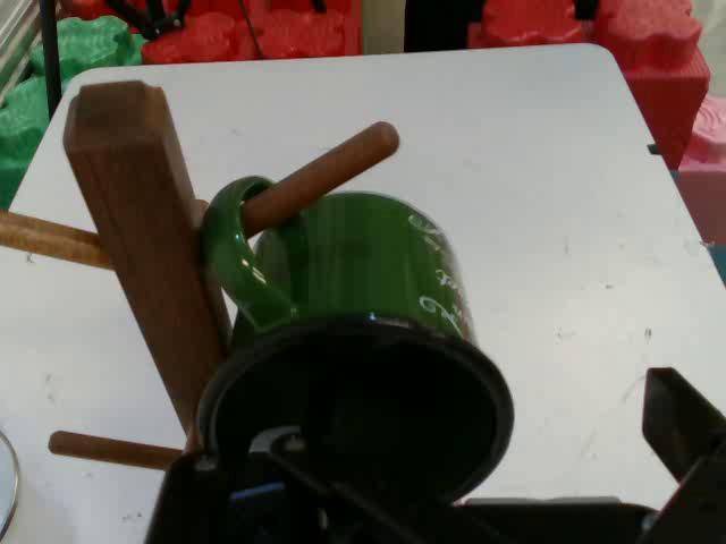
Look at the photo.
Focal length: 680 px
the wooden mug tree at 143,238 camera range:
17.4 centimeters
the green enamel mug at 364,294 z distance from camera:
17.0 centimeters
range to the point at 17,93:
87.5 centimeters
